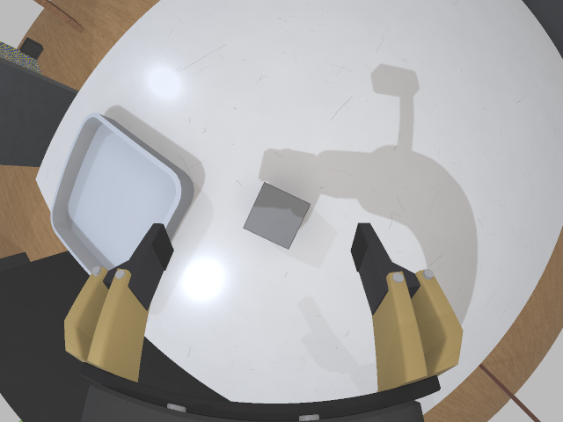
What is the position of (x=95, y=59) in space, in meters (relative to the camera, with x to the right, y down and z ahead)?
(-1.401, -1.143, 1.032)

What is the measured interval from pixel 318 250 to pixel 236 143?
133 millimetres

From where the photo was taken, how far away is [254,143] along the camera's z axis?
21.5 centimetres

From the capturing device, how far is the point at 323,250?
0.222m

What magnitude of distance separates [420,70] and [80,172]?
452 millimetres

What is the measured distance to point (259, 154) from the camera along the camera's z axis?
0.216 metres

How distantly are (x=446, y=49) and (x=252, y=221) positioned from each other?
0.339m

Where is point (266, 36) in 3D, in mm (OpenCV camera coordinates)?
(-17, -197, 205)

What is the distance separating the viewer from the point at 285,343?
231mm

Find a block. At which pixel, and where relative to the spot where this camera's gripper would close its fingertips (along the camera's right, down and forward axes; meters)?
(276, 215), offset (0.008, -0.010, 0.067)

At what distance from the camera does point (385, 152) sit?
213 millimetres

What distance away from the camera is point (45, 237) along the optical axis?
3.775 feet

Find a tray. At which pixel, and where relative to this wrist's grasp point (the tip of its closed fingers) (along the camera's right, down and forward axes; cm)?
(114, 194), offset (-18.5, -3.3, 10.7)

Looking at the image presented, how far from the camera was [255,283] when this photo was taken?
22.6 cm

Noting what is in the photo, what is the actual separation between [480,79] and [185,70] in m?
0.397

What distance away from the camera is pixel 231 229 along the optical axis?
222 millimetres
